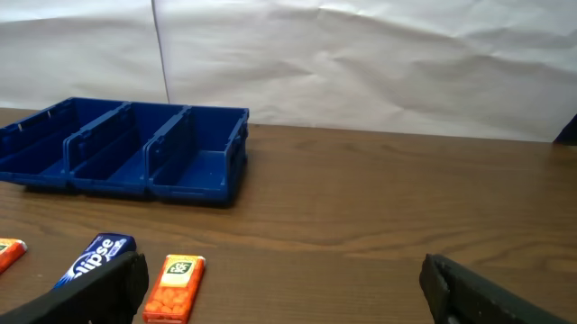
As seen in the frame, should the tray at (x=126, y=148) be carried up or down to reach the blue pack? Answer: down
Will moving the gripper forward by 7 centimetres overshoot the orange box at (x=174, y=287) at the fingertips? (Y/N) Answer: N
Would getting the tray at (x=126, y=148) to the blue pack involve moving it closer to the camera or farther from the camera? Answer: closer
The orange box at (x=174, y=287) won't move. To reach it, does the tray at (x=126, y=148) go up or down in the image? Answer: down
